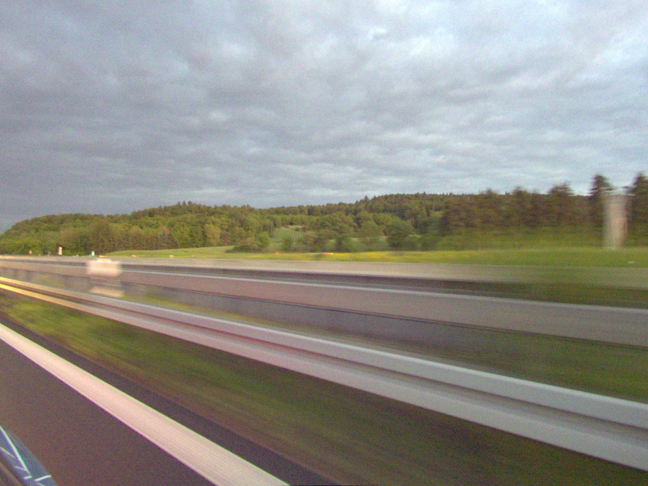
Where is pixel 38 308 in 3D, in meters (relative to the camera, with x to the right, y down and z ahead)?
(-6.83, 1.52, 9.84)

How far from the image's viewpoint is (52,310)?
9.38m

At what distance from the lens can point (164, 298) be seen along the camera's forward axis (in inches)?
437

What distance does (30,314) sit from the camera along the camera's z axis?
9267mm

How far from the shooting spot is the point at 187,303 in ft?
40.2

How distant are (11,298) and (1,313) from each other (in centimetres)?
322

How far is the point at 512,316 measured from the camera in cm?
950

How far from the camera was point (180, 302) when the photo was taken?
1260cm

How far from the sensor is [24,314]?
906cm

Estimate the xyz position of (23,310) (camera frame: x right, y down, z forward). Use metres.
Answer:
(-6.88, 1.50, 9.43)

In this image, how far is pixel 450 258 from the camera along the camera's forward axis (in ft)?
137

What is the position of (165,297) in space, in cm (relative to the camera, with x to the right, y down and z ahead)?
(-432, 146, 1116)

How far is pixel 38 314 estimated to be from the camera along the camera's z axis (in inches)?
361
